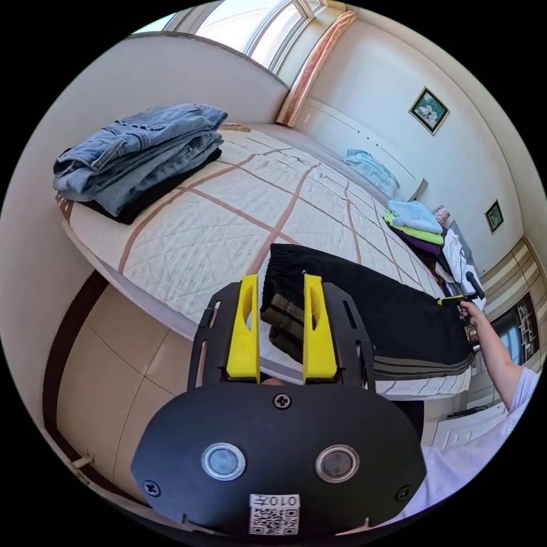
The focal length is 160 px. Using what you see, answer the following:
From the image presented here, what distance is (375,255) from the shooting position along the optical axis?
17.68 inches

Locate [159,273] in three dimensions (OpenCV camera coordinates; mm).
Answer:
(-185, -10, 218)

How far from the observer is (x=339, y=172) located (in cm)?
94.9

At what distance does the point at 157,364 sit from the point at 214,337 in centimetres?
87.9

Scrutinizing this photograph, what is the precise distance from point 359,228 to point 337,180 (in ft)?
1.512

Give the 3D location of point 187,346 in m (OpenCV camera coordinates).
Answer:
(-0.456, 0.344, 0.719)

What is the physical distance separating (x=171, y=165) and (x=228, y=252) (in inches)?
9.86

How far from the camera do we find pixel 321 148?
4.651ft

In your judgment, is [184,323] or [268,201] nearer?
[184,323]

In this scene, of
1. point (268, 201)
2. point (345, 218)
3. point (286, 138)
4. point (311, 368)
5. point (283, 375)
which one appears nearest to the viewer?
point (311, 368)

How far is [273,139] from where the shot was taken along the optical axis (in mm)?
834

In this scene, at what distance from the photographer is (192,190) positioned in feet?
0.932

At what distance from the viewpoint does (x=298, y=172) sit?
22.77 inches

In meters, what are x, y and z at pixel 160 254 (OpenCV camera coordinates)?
(-0.185, -0.041, 0.219)

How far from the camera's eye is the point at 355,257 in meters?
0.381

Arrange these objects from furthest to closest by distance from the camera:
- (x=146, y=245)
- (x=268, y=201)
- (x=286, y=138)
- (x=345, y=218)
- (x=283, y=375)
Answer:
(x=286, y=138), (x=345, y=218), (x=268, y=201), (x=283, y=375), (x=146, y=245)

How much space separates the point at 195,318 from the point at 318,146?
2145 millimetres

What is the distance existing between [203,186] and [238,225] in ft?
0.483

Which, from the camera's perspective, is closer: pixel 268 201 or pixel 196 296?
pixel 196 296

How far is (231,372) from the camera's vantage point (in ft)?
0.202

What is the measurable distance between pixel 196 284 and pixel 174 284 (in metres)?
0.040

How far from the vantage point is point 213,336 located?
0.249ft

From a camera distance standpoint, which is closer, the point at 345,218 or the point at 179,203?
the point at 179,203
